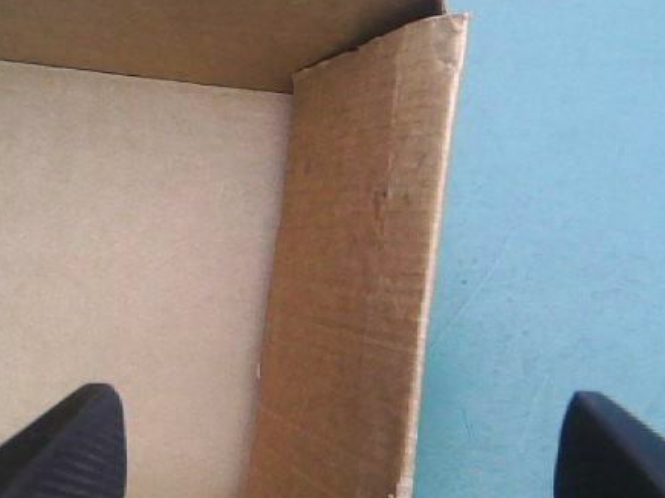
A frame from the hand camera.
From where the picture was taken, the spot at pixel (x=360, y=287) is about 8.8 in away.
From where the picture was taken, the spot at pixel (x=6, y=179) is about 12.2 in away.
From where the picture was taken, the spot at pixel (x=653, y=34) is about 12.3 in away.
From where the picture was taken, the spot at pixel (x=246, y=206) is about 12.1 in away.
From where the picture was taken, the spot at pixel (x=28, y=214) is about 12.1 in away.
From where the picture was taken, the spot at pixel (x=54, y=475) is about 3.7 in away.
The z-distance from the camera to the spot at pixel (x=639, y=199) is 12.1 in.
The distance separating the spot at pixel (x=360, y=287) and the spot at pixel (x=6, y=179) is roughly 6.6 in.
